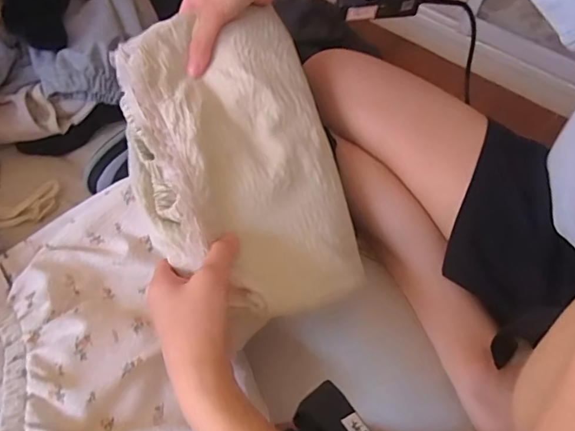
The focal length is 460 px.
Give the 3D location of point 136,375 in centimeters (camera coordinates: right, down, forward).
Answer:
(-11.7, 12.4, 35.4)

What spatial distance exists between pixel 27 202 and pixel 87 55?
0.571 ft

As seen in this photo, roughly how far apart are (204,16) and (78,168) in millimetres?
255

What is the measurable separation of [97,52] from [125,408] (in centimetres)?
37.8

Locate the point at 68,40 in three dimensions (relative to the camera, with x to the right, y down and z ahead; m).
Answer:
(-0.259, -0.207, 0.530)

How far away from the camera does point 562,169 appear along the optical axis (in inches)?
12.81

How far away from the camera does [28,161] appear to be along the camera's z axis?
0.54m

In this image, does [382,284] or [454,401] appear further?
[382,284]

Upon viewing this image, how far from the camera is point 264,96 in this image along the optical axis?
0.41m

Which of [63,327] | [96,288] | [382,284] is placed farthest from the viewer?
[382,284]

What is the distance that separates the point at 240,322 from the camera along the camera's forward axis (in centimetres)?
34.3

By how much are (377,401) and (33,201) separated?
0.41 m

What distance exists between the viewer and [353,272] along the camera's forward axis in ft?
1.30

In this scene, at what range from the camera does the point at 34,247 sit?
0.42 metres

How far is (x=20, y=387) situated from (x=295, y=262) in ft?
0.73

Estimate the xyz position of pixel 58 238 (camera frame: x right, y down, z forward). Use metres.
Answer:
(-0.206, 0.020, 0.404)

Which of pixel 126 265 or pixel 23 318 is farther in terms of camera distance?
pixel 126 265

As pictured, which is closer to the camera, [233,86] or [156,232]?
[156,232]

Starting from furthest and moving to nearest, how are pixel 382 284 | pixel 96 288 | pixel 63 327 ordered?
1. pixel 382 284
2. pixel 96 288
3. pixel 63 327

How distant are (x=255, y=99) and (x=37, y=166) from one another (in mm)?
298

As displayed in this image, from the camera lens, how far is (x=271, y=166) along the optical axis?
15.52 inches

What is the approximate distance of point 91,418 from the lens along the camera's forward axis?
331 millimetres

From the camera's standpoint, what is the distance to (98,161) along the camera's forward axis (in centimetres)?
43.7
